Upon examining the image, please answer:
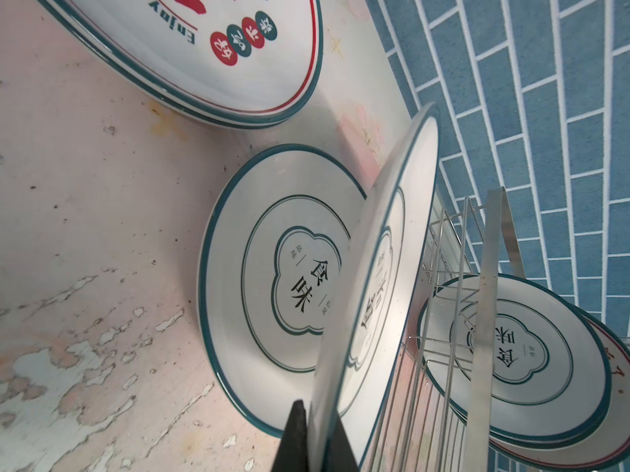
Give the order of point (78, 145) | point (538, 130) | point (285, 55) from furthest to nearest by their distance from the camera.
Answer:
point (538, 130)
point (285, 55)
point (78, 145)

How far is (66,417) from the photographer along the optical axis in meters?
0.107

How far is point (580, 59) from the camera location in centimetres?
33.9

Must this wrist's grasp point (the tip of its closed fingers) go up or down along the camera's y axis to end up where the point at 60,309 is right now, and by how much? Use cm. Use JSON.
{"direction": "up", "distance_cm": 2.9}

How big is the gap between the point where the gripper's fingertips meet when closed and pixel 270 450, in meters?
0.122

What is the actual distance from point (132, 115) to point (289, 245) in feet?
0.384

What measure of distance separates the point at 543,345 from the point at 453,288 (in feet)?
0.353

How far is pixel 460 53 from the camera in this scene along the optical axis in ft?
1.247

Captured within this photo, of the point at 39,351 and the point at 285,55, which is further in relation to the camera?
the point at 285,55

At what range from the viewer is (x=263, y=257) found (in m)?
0.181

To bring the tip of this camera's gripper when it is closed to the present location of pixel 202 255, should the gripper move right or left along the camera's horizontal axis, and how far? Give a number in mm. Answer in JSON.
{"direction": "left", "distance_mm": 59}

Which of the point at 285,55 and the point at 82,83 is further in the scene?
the point at 285,55

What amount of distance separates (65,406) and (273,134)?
0.194 m

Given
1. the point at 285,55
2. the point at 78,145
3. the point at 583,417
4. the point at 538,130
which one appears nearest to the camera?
the point at 78,145

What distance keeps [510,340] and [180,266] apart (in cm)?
36.2

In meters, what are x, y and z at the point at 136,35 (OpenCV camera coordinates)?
(-0.088, -0.092, 0.137)

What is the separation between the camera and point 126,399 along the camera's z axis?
4.82 inches

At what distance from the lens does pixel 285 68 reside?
20.9cm

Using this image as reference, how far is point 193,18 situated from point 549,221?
599mm

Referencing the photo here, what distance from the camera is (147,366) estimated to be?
13.1cm

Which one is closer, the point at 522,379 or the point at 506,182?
the point at 522,379

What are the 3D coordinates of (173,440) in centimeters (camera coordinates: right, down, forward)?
(-7.6, 10.3, 13.4)

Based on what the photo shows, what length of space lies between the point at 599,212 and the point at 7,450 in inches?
27.13

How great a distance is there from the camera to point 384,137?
35.8 centimetres

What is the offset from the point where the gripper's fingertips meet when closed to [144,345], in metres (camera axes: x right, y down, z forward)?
(-0.086, -0.006, 0.042)

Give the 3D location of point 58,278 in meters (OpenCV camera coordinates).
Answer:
(-0.112, 0.017, 0.112)

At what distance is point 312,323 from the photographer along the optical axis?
8.33 inches
